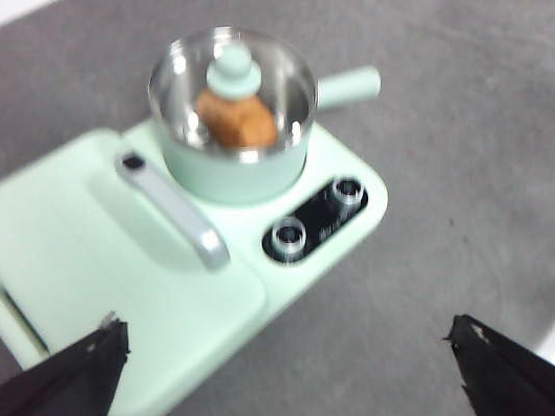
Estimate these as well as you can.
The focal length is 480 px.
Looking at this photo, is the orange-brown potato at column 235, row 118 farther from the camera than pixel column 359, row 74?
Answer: no
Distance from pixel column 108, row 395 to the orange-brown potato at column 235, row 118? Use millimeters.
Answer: 352 millimeters
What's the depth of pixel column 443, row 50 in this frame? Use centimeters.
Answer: 71.7 centimeters
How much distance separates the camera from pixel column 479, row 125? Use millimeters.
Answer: 646 millimeters
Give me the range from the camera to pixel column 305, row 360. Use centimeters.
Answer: 47.0 centimeters
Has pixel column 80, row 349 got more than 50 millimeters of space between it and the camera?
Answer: yes
